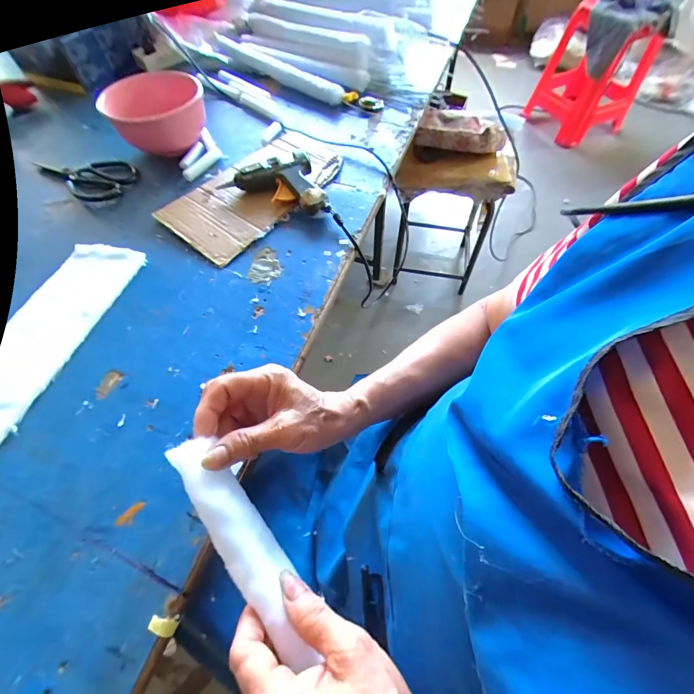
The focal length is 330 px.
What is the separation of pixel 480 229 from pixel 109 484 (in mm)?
1056

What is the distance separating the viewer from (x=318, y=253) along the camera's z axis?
424 mm

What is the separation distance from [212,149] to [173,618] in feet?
1.980

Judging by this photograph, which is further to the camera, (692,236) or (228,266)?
(228,266)

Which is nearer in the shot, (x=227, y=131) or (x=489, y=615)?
(x=489, y=615)

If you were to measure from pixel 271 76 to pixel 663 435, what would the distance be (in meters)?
0.845

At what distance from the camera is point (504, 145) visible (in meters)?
0.822

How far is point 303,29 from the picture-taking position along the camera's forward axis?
0.660 meters

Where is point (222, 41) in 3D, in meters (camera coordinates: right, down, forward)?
(-0.266, -0.653, 0.701)

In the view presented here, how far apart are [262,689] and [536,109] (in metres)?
2.141

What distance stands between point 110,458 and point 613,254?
0.406 metres

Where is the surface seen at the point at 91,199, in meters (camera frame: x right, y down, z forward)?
(-0.371, -0.214, 0.478)

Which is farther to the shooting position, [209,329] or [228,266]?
[228,266]

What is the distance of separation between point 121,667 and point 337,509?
19.0 centimetres

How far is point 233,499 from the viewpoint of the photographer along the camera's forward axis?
21.9 cm

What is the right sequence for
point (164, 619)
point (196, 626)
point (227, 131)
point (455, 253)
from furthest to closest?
point (455, 253), point (227, 131), point (196, 626), point (164, 619)

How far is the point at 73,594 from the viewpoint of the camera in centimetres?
25.0

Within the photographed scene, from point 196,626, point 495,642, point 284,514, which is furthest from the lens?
point 284,514

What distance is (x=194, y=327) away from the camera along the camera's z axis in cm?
37.5

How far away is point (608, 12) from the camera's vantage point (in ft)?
3.968

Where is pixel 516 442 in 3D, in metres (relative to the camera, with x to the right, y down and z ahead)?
(0.074, 0.042, 0.144)

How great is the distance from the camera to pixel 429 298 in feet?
4.421

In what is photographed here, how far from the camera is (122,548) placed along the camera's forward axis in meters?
0.263
